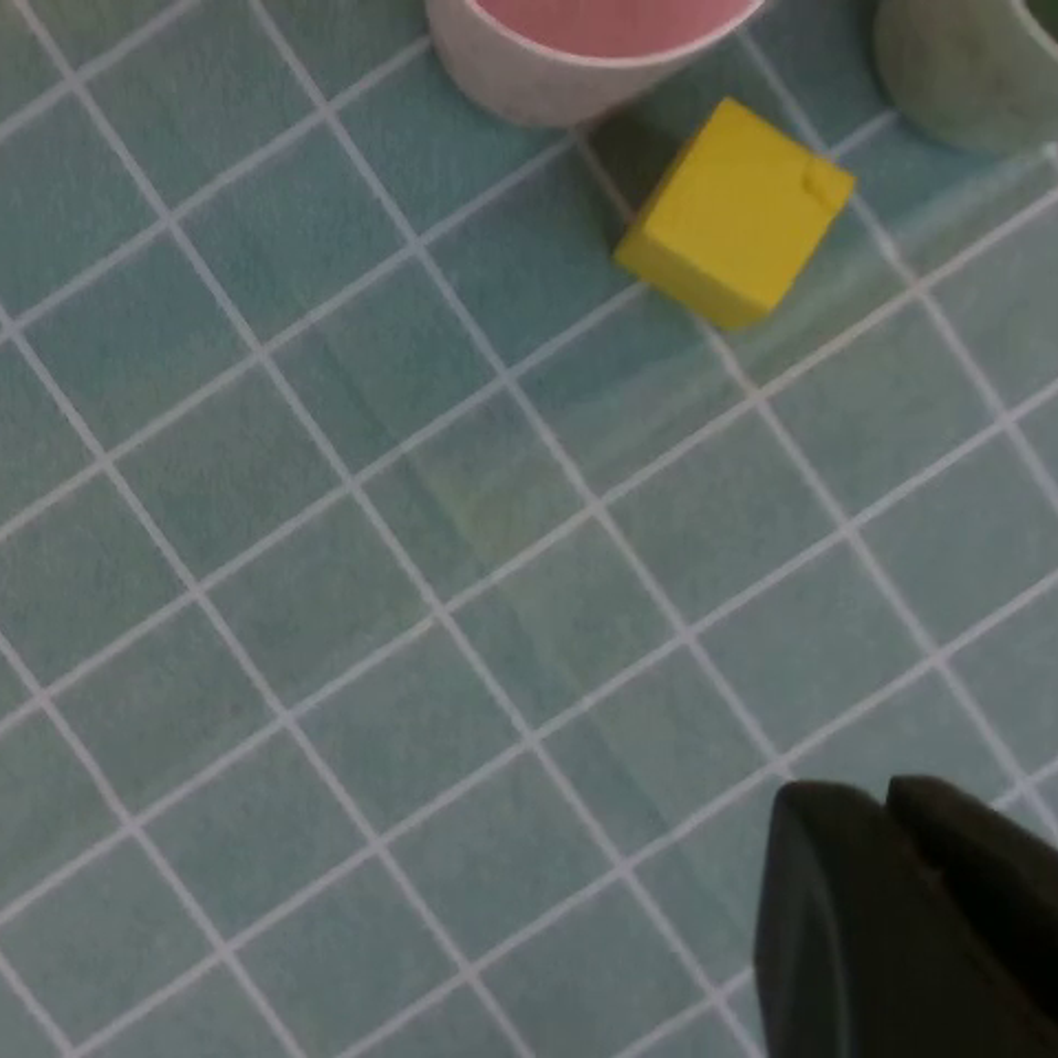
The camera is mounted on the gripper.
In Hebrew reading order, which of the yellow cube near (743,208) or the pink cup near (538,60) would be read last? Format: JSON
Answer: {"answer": "the pink cup"}
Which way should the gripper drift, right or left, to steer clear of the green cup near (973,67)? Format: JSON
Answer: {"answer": "left"}
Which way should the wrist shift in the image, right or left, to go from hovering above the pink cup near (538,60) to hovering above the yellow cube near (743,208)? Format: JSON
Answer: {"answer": "right"}
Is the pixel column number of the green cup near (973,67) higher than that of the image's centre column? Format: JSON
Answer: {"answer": "yes"}
